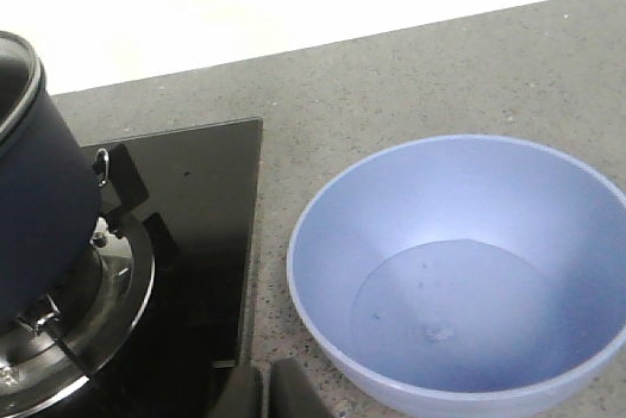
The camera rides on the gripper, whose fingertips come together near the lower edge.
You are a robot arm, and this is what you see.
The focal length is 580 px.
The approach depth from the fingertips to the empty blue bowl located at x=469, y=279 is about 0.20 meters.
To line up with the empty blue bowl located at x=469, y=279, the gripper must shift right.
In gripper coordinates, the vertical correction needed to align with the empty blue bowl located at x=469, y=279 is 0.06 meters down.
